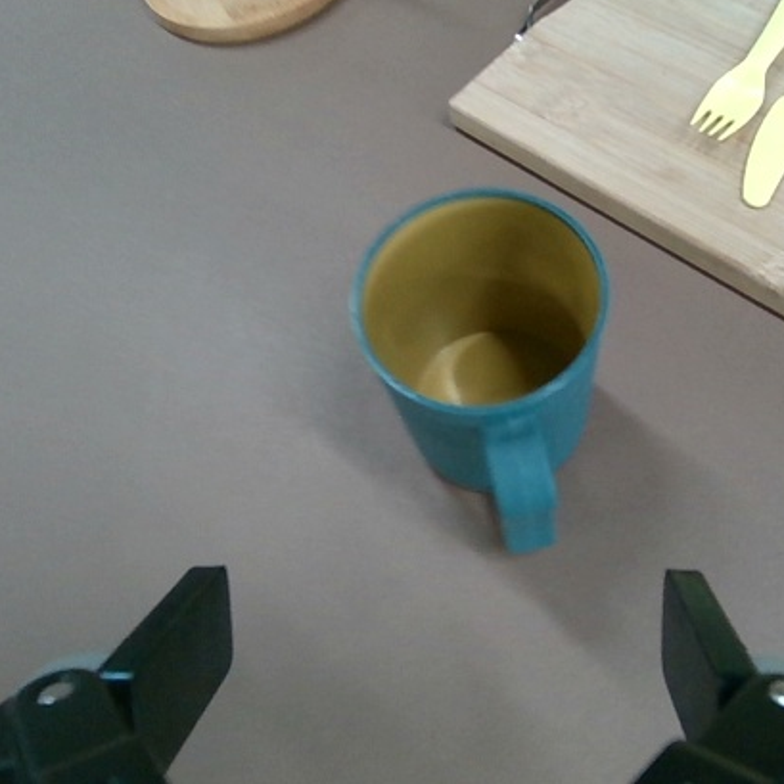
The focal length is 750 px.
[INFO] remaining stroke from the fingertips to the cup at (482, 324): 16.7 cm
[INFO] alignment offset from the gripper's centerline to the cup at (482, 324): 0.5 cm to the right and 5.1 cm up
